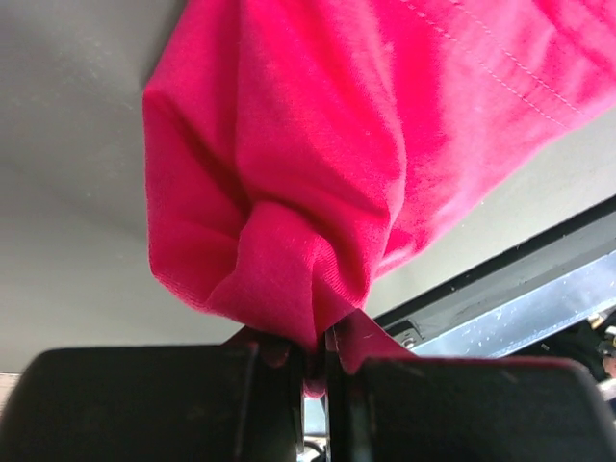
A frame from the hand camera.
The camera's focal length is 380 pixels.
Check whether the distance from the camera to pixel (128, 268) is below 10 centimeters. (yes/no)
no
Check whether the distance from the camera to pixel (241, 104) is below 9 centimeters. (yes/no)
no
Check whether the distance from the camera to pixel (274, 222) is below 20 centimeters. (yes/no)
yes
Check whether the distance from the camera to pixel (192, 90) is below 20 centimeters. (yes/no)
yes
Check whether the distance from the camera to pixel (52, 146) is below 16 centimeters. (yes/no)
yes
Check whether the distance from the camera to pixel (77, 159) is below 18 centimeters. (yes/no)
yes
